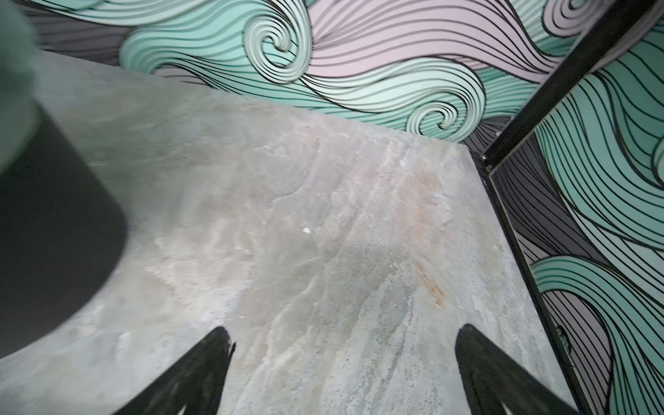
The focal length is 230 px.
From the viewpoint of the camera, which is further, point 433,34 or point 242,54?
point 242,54

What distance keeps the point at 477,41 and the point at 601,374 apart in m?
0.461

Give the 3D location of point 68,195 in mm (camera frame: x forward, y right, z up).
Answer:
(178, -206, 7)

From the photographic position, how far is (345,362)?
0.227m

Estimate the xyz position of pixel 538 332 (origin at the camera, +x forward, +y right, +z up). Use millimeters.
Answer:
(294, 254, -150)

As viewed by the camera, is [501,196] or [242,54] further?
[501,196]

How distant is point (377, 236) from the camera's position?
317 millimetres

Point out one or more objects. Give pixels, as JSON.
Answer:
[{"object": "black bin", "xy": [53, 234]}]

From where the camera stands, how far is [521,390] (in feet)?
0.207

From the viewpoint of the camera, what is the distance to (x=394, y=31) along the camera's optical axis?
374 millimetres

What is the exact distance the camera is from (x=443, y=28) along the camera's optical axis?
1.200 ft

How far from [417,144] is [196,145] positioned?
0.385m

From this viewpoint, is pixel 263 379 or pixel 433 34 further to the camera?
pixel 433 34

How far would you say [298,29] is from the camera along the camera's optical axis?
382mm

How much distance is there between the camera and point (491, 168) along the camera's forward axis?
0.497 meters

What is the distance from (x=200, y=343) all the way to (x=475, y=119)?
54.5 cm

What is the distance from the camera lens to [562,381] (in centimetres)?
26.6

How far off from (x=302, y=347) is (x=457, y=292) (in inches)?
7.94
